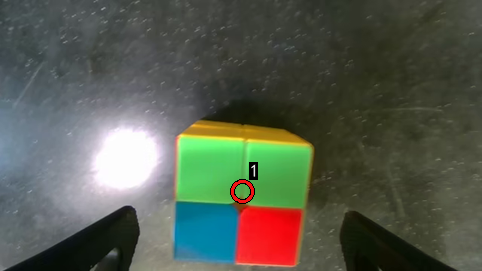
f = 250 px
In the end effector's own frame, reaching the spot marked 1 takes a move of 0.1 cm right, 1.4 cm up and 0.3 cm back.
